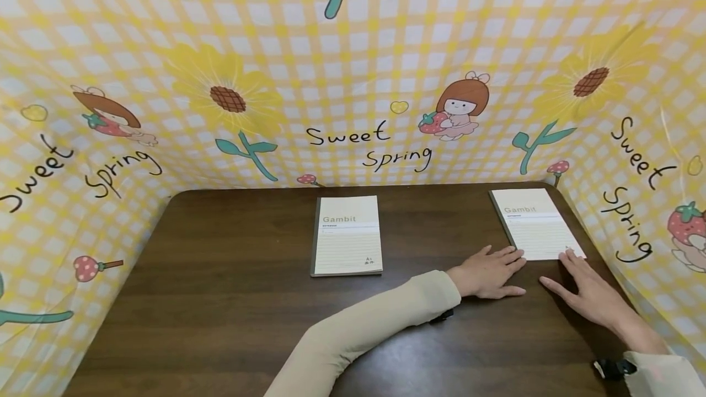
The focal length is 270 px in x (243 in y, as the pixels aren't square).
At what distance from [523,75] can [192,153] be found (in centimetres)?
64.3

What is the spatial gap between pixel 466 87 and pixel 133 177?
0.732 meters

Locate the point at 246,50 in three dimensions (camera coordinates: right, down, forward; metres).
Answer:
(-0.160, -0.224, 0.366)

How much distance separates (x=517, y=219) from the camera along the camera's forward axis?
2.065 feet

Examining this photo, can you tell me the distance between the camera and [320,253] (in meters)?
0.564

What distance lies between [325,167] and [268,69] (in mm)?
269

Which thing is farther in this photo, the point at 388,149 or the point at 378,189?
the point at 378,189

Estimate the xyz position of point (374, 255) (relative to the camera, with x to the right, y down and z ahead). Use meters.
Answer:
(0.022, 0.131, 0.556)

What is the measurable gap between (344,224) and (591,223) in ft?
1.795

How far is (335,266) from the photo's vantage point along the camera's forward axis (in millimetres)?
543

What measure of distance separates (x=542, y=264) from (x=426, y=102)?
442 millimetres

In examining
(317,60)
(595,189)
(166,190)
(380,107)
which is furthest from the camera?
(166,190)

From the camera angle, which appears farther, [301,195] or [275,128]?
[301,195]

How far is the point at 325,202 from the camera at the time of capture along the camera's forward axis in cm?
64.2

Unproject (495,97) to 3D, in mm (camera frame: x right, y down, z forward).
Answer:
(235, -201, 482)

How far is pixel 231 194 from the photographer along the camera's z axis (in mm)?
713

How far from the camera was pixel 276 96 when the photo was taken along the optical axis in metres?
0.430

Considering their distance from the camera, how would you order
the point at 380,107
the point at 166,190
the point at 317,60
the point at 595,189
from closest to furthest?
the point at 317,60 < the point at 380,107 < the point at 595,189 < the point at 166,190

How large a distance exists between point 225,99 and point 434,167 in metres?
0.460

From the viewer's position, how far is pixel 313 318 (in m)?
0.518

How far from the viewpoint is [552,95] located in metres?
0.484

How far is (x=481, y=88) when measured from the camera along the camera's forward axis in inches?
18.33

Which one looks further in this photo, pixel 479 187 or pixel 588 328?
pixel 479 187
